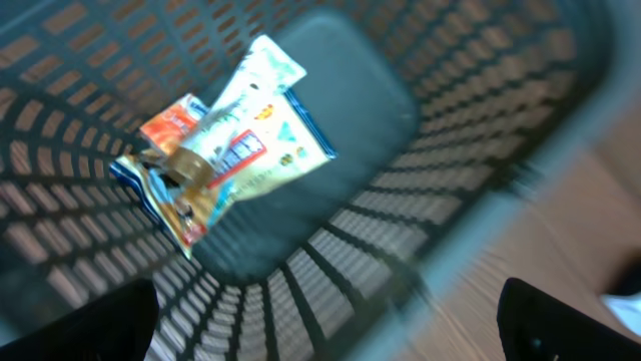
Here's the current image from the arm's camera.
Distance between end-effector fingertips and the Pantene tube near column 267, row 71?
Answer:
That's about 14.0 inches.
